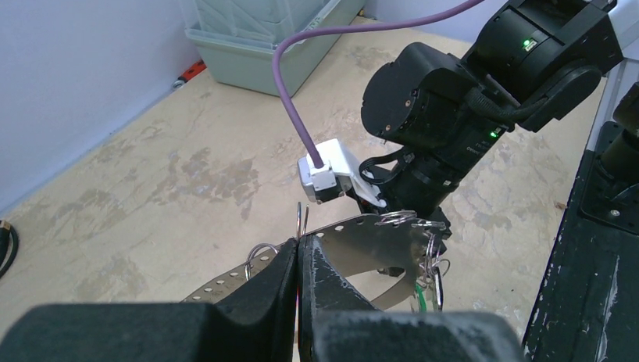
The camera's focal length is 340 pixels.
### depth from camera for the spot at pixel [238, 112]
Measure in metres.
0.627 m

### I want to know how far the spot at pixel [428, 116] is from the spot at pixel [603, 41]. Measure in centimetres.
11.6 cm

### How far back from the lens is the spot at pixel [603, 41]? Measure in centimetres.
21.1 cm

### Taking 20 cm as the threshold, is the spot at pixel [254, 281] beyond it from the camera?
no

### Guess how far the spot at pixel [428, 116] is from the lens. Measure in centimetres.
23.3 cm

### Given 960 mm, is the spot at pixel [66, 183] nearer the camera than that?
yes

